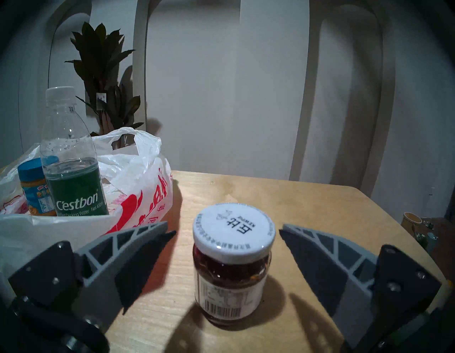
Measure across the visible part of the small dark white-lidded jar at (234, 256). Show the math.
True size ≈ 9.2 cm
Opposite edges: (234, 203), (234, 323)
Apparent size = 323 − 203 = 120 px
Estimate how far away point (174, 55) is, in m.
1.329
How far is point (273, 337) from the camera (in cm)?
11.9
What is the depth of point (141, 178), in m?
0.200
